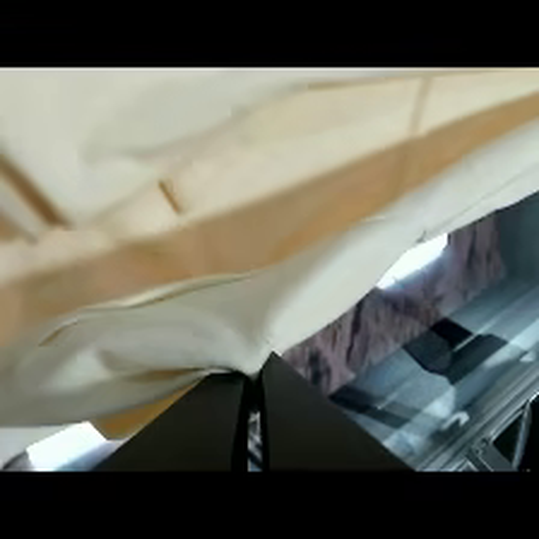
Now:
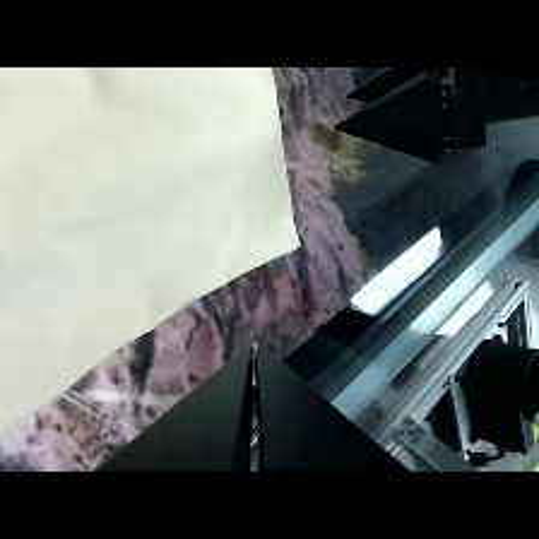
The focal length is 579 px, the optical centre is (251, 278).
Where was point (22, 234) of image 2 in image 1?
[219, 149]
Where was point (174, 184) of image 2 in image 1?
[369, 131]
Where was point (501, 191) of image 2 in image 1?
out of view
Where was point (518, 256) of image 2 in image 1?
out of view
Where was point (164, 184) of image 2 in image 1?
[361, 129]
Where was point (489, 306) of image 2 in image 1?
out of view
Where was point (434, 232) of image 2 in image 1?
out of view
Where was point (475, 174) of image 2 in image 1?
out of view
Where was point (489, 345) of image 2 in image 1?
out of view
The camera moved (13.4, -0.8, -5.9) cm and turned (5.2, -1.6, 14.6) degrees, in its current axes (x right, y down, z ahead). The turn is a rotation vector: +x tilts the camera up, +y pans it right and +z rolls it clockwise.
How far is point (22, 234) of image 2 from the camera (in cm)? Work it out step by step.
Match in image 1: (219, 149)
Lens distortion: small
Without the rotation = (219, 149) rotated by (-5.2, 1.6, -14.6) degrees = (211, 213)
Disparity in x = 211 − 22 = 189 px
Pixels from centre = 211 − 251 = -40 px
Depth = (focal length × move right − pixels from centre × move ahead) ÷ disparity = (579 × 13.4 − (-40) × (-5.9)) ÷ 189 = (7758.6 − 236) ÷ 189 = 7522.6 ÷ 189 = 39.8 cm
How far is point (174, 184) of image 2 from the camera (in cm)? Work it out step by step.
Match in image 1: (369, 131)
Lens distortion: small
Without the rotation = (369, 131) rotated by (-5.2, 1.6, -14.6) degrees = (349, 158)
Disparity in x = 349 − 174 = 175 px
Pixels from centre = 349 − 251 = 98 px
Depth = (focal length × move right − pixels from centre × move ahead) ÷ disparity = (579 × 13.4 − 98 × (-5.9)) ÷ 175 = (7758.6 − (-578.2)) ÷ 175 = 8336.8 ÷ 175 = 47.6 cm
